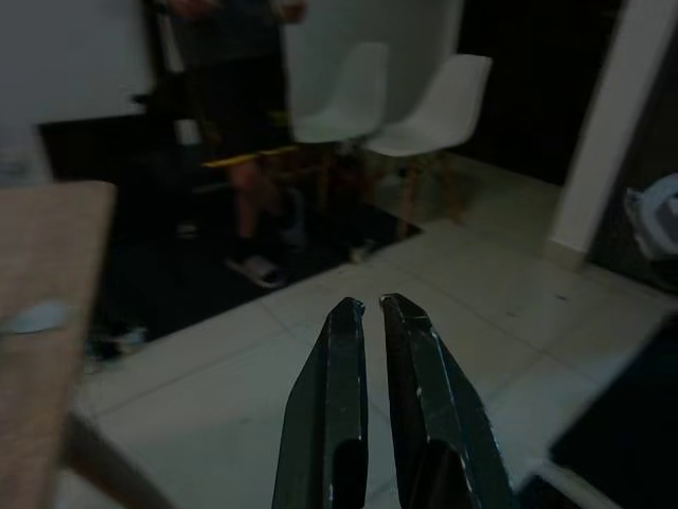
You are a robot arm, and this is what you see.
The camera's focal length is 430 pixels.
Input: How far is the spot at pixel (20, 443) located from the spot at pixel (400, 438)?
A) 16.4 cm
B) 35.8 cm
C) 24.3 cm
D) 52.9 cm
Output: C
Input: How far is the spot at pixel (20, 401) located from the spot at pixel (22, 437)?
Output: 2.3 cm
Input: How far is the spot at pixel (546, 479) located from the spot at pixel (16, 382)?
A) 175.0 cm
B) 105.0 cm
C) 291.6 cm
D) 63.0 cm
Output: B
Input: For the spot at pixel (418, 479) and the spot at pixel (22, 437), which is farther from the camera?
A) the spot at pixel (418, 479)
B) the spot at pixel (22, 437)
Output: B
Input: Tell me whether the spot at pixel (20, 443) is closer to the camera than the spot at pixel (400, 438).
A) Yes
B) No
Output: B
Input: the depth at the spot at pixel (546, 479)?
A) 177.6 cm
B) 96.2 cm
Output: B
